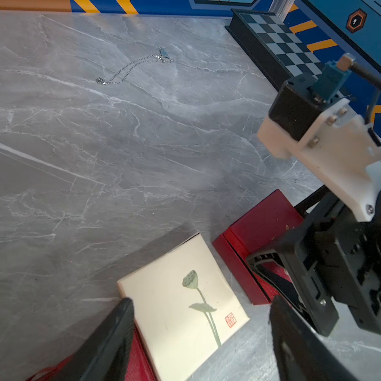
Q1. The cream box at pixel x=169, y=307 — how far ahead of the fingertips along the approach axis?
A. 0.039m
B. 0.083m
C. 0.057m
A1. C

Q2. Lateral offset, tool tip to the cream box at pixel x=169, y=307?
A. 0.029m to the right
B. 0.029m to the left
A2. B

